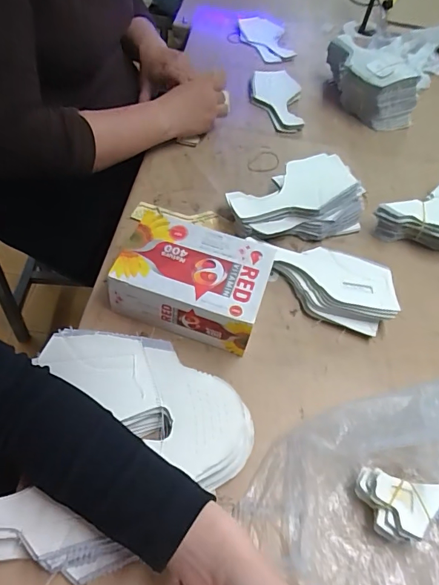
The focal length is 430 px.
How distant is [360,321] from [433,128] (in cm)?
44.7

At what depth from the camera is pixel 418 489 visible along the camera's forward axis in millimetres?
395

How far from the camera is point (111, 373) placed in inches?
16.32

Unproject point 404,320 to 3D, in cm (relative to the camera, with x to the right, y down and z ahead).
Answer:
(21.9, 3.2, 53.3)

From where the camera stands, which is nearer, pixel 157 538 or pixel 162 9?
pixel 157 538

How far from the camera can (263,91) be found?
0.77 metres

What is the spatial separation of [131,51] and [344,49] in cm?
37.3

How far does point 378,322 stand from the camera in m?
0.50

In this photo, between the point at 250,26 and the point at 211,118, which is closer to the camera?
the point at 211,118

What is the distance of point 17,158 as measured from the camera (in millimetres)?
616

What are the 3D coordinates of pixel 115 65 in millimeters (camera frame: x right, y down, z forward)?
(-164, -359, 666)

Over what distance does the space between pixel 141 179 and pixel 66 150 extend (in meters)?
0.11

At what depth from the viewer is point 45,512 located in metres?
0.35

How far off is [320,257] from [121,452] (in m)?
0.34

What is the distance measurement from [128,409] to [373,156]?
56.5cm

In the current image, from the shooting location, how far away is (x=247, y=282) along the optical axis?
0.45 meters

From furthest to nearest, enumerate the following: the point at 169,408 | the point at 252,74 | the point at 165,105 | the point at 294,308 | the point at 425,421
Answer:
the point at 252,74 → the point at 165,105 → the point at 294,308 → the point at 169,408 → the point at 425,421

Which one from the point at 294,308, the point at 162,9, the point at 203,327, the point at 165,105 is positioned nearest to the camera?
the point at 203,327

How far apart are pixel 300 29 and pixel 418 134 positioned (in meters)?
0.42

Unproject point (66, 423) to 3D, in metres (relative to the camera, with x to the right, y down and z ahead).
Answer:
(-0.123, 0.105, 0.345)

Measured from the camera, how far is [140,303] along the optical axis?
0.46 metres

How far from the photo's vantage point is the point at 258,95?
0.75m

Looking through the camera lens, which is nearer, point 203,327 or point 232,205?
point 203,327
